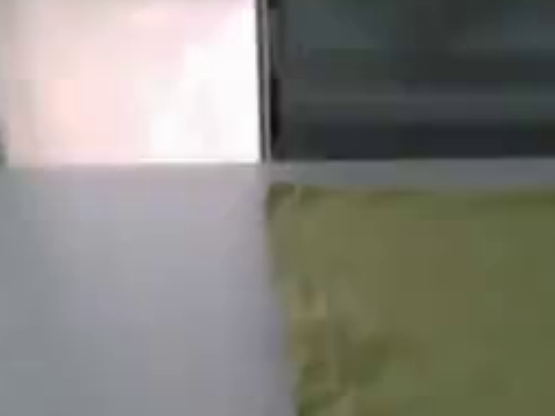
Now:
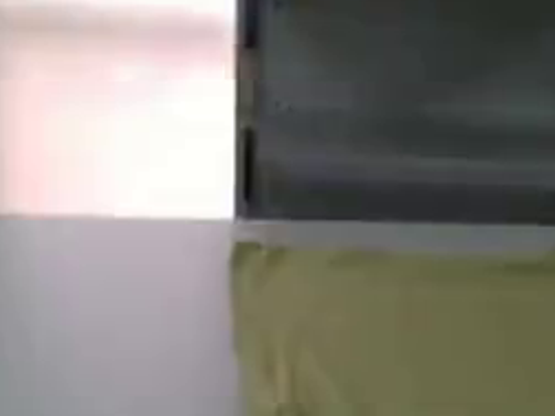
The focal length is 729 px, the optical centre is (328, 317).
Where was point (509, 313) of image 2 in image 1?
[534, 244]
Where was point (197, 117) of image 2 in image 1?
[219, 62]
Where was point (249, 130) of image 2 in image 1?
[273, 75]
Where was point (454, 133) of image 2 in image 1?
[479, 67]
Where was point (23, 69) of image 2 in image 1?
[45, 21]
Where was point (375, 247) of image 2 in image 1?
[403, 185]
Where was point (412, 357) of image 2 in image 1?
[442, 288]
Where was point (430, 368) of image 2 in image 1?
[459, 297]
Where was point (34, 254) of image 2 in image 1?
[79, 203]
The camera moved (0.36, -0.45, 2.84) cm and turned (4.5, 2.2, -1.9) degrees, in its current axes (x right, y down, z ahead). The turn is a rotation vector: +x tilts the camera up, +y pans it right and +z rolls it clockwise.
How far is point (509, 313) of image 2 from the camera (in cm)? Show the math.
In image 1: (534, 244)
Lens distortion: small
With the camera's turn undone = (534, 244) rotated by (-4.5, -2.2, 1.9) degrees = (505, 308)
Shift in y = 308 - 313 = -5 px, too small to triangulate
Estimated depth ≈ 50.7 cm
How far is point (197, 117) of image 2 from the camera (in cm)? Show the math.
In image 1: (219, 62)
Lens distortion: small
With the camera's turn undone = (219, 62) rotated by (-4.5, -2.2, 1.9) degrees = (201, 119)
Shift in x = 201 - 197 = 4 px, too small to triangulate
Estimated depth ≈ 168.0 cm
